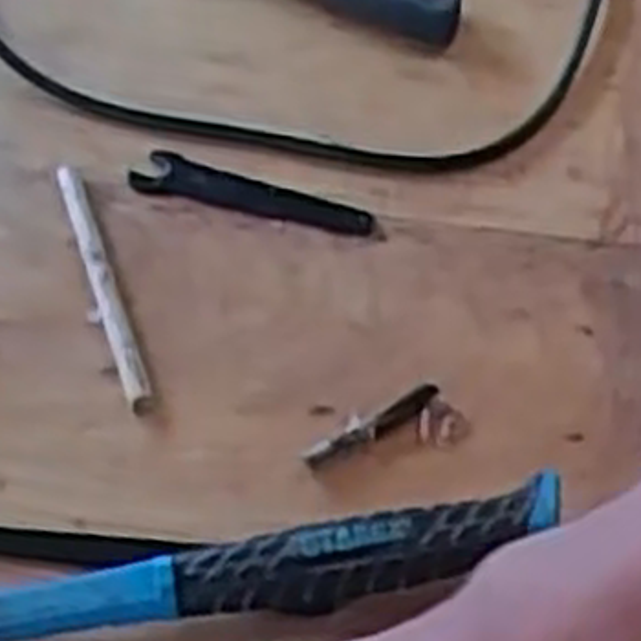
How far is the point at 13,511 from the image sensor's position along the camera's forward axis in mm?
550

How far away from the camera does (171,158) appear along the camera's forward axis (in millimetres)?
683

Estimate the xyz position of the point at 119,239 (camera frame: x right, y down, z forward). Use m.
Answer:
(-0.087, -0.036, 0.645)

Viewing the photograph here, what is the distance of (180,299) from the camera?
24.46 inches

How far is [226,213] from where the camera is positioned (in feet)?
2.156

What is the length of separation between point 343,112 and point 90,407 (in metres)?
0.205

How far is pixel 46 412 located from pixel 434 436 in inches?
6.03

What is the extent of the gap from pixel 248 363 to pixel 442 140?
0.160m

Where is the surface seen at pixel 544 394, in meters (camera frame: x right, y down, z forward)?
(0.090, 0.030, 0.584)

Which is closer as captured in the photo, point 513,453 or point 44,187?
point 513,453

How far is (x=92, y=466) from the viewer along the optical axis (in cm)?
56.6

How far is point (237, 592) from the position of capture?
50.5 centimetres

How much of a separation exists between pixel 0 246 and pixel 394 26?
0.759 ft

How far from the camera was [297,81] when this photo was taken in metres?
0.720

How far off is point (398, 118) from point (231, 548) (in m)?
0.264

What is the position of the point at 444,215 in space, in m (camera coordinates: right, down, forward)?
(0.056, -0.047, 0.658)

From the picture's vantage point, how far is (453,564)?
51.0cm

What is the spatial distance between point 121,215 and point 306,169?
8.7cm

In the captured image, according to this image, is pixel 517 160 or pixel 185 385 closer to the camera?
pixel 185 385

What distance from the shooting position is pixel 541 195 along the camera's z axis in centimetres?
66.1
